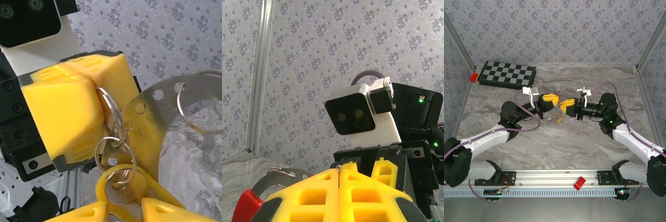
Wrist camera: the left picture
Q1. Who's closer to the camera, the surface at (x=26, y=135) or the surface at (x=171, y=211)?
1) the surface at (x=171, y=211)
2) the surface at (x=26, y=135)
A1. 1)

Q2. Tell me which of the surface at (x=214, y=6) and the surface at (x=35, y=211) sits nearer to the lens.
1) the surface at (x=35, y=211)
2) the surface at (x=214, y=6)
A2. 1)

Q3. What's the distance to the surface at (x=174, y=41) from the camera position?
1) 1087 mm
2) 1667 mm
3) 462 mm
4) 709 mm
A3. 4)

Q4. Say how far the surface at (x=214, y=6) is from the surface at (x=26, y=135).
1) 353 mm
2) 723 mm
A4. 2)

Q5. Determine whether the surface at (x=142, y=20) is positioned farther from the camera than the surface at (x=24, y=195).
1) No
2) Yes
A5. 2)

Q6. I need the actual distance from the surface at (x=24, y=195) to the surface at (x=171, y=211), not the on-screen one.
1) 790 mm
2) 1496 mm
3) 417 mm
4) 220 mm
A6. 3)

